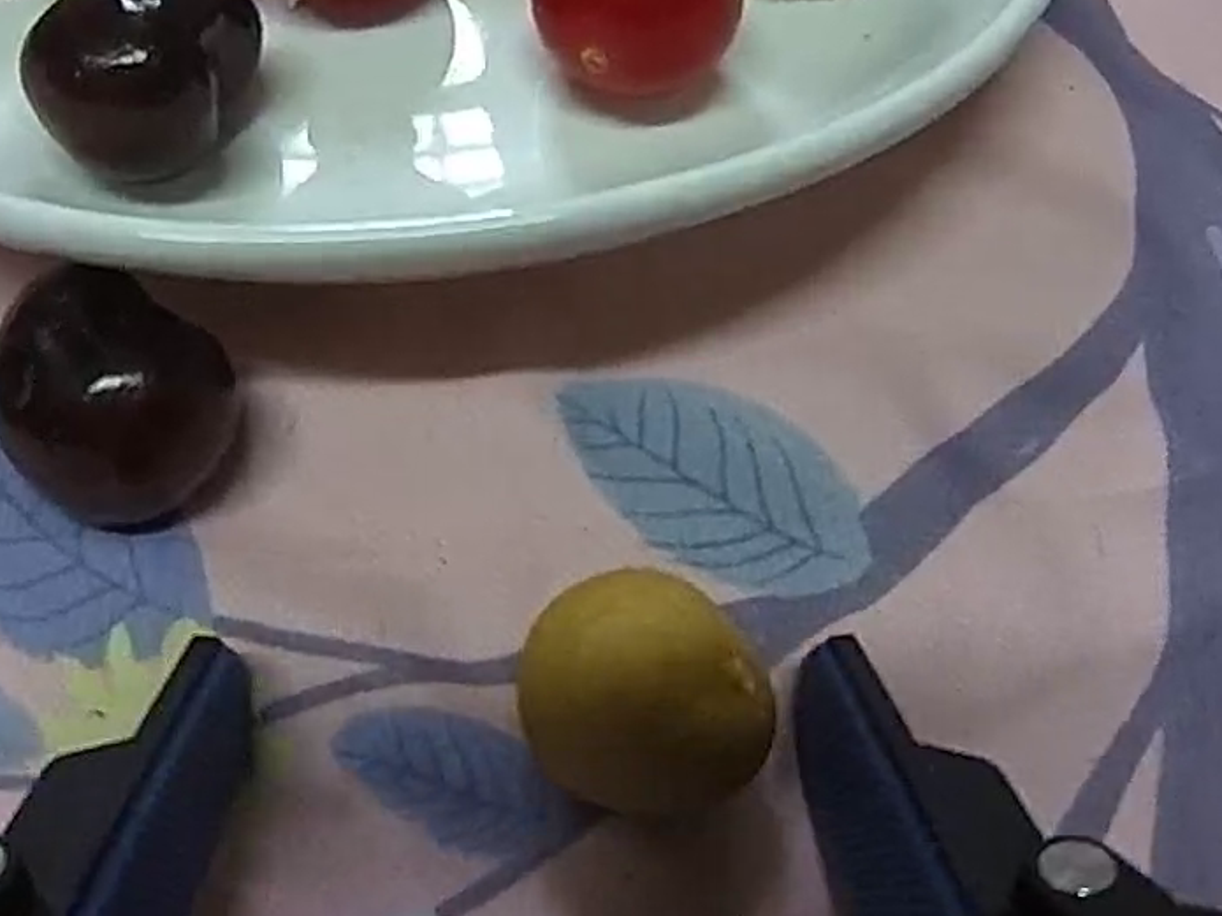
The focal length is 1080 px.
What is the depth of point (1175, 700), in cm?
11.9
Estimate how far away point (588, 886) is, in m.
0.110
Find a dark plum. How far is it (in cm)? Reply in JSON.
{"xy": [113, 407], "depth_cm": 12.0}
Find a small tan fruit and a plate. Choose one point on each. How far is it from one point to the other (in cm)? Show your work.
Small tan fruit: pixel (640, 691), depth ≈ 10.2 cm
Plate: pixel (415, 145), depth ≈ 16.0 cm
Difference in the image plane ≈ 7.1 cm
Depth difference = 16.0 − 10.2 = 5.8 cm
Distance = √(difference in the image plane² + depth difference²) = √(7.1² + 5.8²) = 9.2 cm
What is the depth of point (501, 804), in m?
0.115
